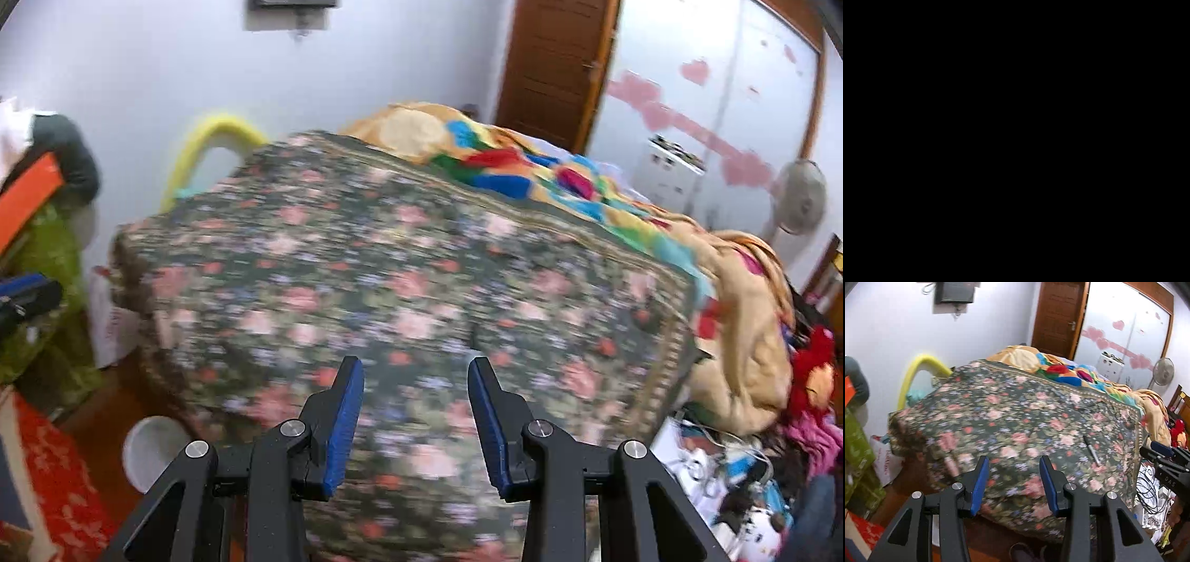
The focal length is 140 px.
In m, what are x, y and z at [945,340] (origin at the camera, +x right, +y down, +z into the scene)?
(-0.642, -0.744, 0.996)

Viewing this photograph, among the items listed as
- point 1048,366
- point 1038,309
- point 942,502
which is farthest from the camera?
point 1038,309

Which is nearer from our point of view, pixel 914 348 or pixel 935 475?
pixel 935 475

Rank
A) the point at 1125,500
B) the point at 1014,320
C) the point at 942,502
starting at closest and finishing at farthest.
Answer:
the point at 942,502 → the point at 1125,500 → the point at 1014,320

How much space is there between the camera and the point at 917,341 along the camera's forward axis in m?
0.747

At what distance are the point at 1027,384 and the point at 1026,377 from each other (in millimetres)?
53

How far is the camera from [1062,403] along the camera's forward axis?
0.589 metres

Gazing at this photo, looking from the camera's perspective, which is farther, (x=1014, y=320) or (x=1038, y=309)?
(x=1038, y=309)

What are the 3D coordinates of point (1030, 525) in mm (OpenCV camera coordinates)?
(38, 285, 313)

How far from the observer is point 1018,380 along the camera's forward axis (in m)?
0.650

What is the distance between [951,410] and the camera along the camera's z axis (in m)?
0.459

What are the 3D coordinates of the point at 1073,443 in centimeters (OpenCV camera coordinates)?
(18.3, 7.0, 43.5)

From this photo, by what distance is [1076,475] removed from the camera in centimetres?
34.6

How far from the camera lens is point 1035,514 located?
31.6 centimetres

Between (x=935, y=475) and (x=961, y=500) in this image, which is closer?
(x=961, y=500)

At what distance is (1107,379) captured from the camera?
1.090m

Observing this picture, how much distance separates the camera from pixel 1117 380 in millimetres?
1499

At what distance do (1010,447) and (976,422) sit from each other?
139 mm

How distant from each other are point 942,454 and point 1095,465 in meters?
0.447

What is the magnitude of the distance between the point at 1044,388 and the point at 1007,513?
516mm

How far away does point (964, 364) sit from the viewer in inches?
54.65

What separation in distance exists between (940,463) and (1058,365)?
836 millimetres

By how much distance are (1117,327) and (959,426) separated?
2.371 meters
